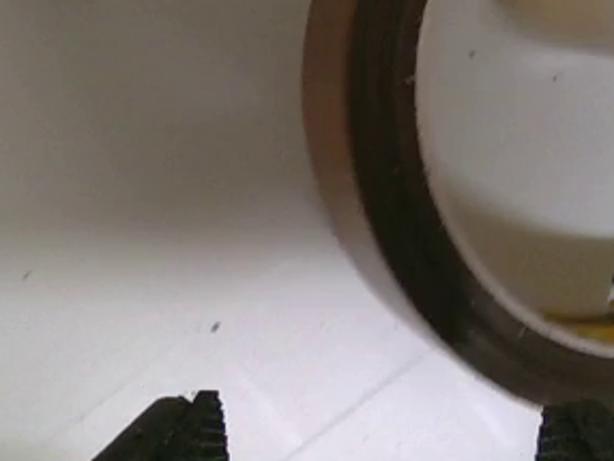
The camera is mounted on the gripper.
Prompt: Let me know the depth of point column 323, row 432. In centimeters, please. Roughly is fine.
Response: 15 cm.

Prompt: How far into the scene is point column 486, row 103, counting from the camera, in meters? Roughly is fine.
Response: 0.13 m.

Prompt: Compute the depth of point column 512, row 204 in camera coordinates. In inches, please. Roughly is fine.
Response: 5 in.

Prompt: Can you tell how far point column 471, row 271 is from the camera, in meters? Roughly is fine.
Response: 0.11 m.

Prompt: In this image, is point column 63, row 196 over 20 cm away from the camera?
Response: No.

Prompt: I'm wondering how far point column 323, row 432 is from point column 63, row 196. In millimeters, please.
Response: 58 mm.

